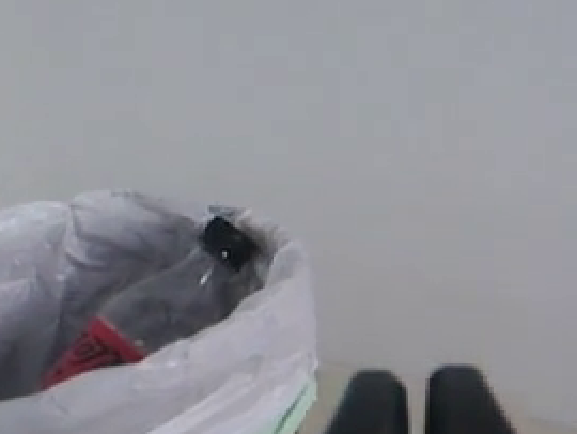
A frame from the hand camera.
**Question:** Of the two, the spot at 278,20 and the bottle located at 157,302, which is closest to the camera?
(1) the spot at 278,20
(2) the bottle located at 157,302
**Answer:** (2)

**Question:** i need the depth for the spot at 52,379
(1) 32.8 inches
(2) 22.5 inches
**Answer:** (2)

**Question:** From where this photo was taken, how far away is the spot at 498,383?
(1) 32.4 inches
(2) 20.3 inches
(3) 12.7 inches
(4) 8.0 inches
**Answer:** (1)

